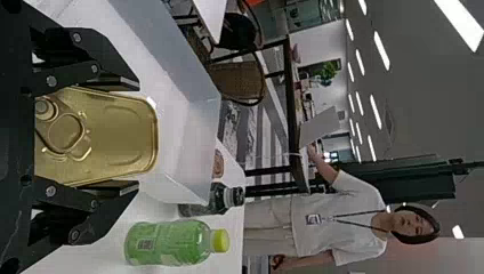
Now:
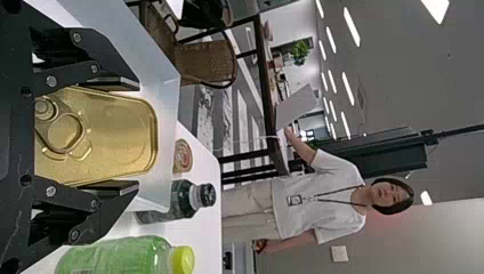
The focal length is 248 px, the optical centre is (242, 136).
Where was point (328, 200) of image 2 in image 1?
[347, 222]
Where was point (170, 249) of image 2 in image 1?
[211, 231]
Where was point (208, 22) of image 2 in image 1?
[241, 44]
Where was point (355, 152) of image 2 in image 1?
[378, 176]
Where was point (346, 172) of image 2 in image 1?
[367, 196]
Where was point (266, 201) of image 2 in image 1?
[285, 217]
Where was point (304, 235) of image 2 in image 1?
[321, 255]
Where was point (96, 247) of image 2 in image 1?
[155, 224]
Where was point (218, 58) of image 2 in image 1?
[248, 78]
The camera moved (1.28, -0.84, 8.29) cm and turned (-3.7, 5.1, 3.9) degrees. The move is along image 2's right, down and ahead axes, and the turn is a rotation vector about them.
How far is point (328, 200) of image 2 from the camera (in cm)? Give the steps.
In image 1: (347, 222)
Lens distortion: small
Corrected for the turn = (347, 222) rotated by (3.7, -5.1, -3.9) degrees = (325, 196)
Disparity in y = 196 - 200 = -4 px, too small to triangulate
Depth ≈ 149.8 cm
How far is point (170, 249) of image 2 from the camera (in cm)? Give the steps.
In image 1: (211, 231)
Lens distortion: small
Corrected for the turn = (211, 231) rotated by (3.7, -5.1, -3.9) degrees = (195, 217)
Disparity in y = 217 - 249 = -32 px
Pixels from centre = 217 - 136 = 81 px
Depth = (focal length · move down - pixels from centre · move ahead) / disparity = (248 · (-0.84) - 81 · 8.29) / (-32) = (-208.32 - 671.49) / (-32) = -879.81 / (-32) = 27.5 cm
